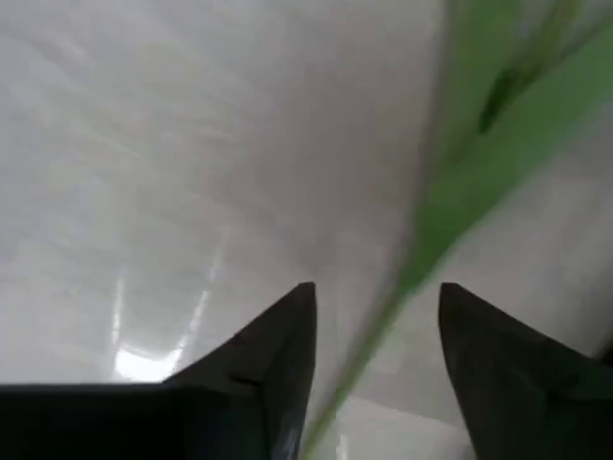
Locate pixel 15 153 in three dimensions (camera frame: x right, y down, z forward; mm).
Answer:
(-71, -19, 107)

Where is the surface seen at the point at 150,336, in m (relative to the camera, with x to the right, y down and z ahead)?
(-0.048, 0.033, 0.131)

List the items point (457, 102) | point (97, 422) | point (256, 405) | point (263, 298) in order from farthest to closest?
1. point (263, 298)
2. point (457, 102)
3. point (256, 405)
4. point (97, 422)

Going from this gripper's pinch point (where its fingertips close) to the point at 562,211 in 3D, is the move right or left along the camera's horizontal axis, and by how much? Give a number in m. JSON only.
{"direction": "right", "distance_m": 0.046}

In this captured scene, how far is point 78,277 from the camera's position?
0.122m

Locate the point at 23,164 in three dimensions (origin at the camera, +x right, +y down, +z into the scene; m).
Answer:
(-0.070, -0.016, 0.108)

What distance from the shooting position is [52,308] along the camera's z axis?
12.8cm

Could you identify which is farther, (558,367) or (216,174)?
(216,174)

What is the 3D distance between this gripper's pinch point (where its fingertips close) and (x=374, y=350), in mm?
20

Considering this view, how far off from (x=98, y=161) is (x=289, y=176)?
4.7 centimetres

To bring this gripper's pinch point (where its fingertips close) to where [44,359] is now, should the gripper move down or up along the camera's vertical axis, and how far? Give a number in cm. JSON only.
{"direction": "down", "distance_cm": 2.2}

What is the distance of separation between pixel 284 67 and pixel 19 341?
11.7 cm

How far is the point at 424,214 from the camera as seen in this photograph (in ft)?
0.332

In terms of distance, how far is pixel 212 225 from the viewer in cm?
11.2

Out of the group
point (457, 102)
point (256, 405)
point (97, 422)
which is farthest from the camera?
point (457, 102)

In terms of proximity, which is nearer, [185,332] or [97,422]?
[97,422]

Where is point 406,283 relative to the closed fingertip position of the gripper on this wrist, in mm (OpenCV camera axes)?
(7, -4, 2)

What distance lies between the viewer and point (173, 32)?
0.092 metres

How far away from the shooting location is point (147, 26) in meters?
0.092

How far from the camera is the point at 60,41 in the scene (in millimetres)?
94

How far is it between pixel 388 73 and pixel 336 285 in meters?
0.055

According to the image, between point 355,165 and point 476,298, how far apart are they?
43 mm

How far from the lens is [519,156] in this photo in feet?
0.310

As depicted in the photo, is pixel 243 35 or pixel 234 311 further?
pixel 234 311

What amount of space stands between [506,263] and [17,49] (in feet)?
0.420

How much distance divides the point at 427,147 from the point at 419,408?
88 millimetres

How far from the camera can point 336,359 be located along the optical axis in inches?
4.82
